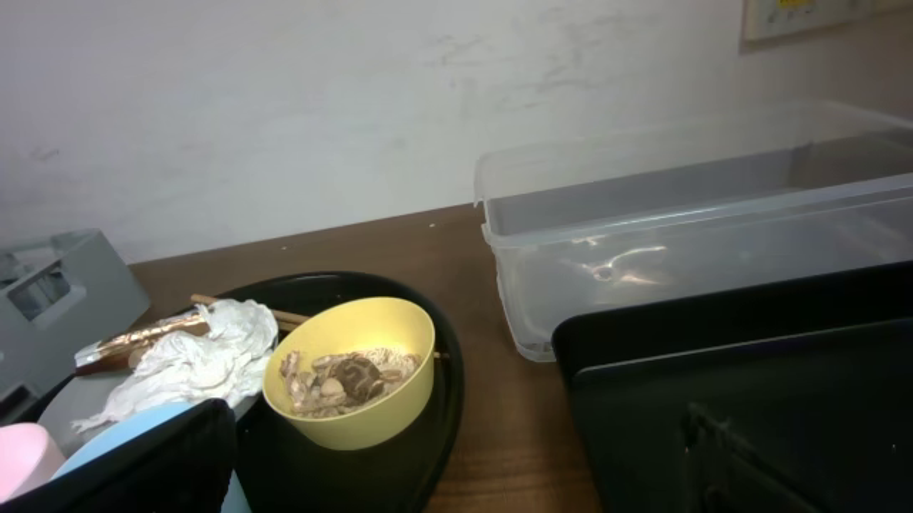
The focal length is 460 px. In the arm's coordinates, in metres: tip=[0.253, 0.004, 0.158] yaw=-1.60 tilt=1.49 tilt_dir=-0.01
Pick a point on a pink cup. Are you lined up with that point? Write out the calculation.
Pink cup: pixel (33, 458)
Going straight down, the gripper lands: below the image
Error right in the image ≈ -0.232 m
Error up in the image ≈ 0.083 m
Image right, in the arm's axes = (cos(yaw), sin(yaw)) = (cos(-1.60), sin(-1.60)) = (-0.029, -1.000)
Image up, in the arm's axes = (-sin(yaw), cos(yaw)) = (1.000, -0.029)
Move = error right · image right + error up · image up = -0.232 · (-0.029, -1.000) + 0.083 · (1.000, -0.029) = (0.090, 0.230) m
Target = tip + move = (0.253, 0.004) + (0.090, 0.230) = (0.343, 0.234) m
Distance to move = √(0.090² + 0.230²) = 0.247 m
Lined up (within 0.02 m)? 0.247 ≥ 0.02, so no
